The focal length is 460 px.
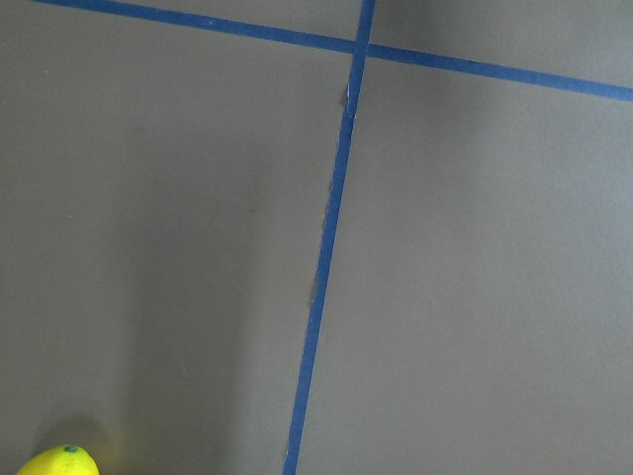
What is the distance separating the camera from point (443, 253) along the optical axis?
360 millimetres

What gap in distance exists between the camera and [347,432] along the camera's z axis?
0.360 m

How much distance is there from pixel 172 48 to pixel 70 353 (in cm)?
25.1

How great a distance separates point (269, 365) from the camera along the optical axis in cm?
35.9

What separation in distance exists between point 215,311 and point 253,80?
0.183 metres

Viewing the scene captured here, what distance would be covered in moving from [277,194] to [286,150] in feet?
0.114

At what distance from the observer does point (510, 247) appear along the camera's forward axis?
0.360 meters

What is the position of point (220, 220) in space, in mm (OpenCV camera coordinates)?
(-76, -12, 357)

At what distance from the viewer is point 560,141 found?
360 mm

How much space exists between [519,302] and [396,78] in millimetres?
201

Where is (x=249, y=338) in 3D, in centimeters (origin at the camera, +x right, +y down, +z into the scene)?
(-5.3, 8.1, 35.8)

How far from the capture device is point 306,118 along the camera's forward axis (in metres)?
0.357

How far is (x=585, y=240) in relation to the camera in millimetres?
361

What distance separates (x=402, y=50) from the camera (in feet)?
1.173

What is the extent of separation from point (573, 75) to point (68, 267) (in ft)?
1.388

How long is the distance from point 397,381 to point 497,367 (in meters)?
0.080

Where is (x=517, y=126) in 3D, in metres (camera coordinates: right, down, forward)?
(0.157, -0.086, 0.359)

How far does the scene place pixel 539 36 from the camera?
35.9 cm
